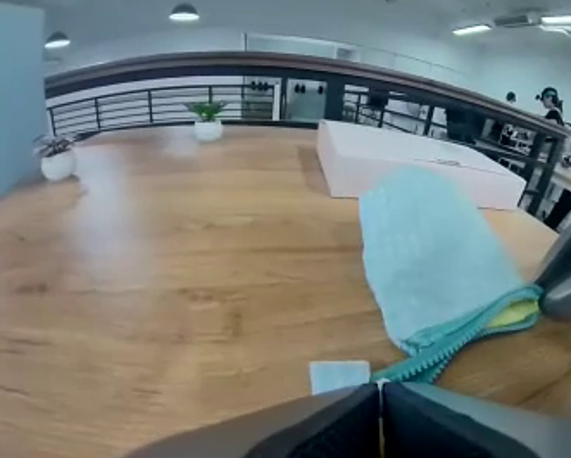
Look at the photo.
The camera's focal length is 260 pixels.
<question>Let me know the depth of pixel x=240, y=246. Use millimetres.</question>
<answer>234</answer>
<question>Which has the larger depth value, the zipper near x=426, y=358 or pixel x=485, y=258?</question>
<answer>pixel x=485, y=258</answer>
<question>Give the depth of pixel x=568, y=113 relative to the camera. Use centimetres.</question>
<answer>270.6</answer>
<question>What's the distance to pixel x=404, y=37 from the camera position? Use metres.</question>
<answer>4.579</answer>
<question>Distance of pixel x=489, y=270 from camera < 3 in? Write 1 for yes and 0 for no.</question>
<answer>0</answer>
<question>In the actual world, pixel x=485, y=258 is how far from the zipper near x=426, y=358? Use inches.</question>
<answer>4.1</answer>
